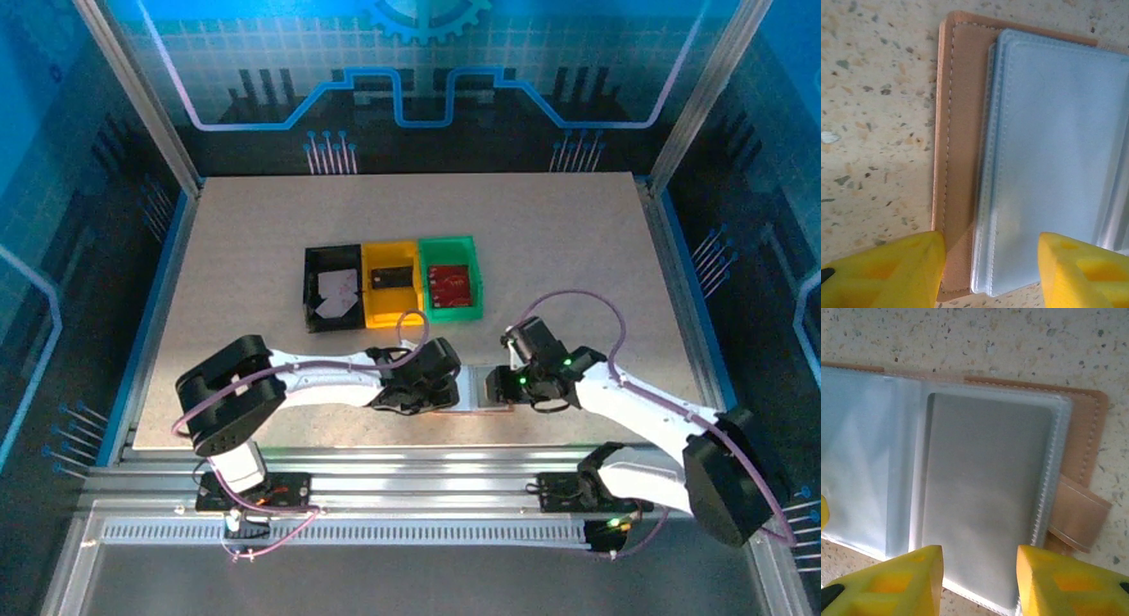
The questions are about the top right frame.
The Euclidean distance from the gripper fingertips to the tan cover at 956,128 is 0.045 metres.
